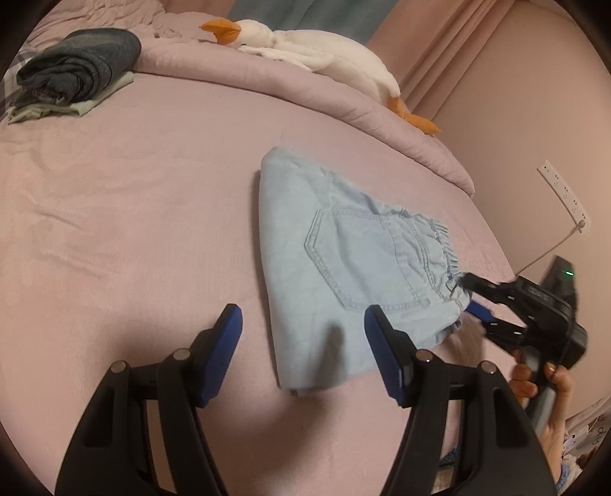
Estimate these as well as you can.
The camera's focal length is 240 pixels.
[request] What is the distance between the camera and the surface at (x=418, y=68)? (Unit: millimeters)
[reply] 1029 mm
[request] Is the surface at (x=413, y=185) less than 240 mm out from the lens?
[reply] no
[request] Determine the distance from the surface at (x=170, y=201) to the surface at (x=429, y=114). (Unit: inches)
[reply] 70.1 in
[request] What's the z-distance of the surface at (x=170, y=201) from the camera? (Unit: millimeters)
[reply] 177 mm
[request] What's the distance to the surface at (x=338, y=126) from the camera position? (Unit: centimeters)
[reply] 48.3 cm
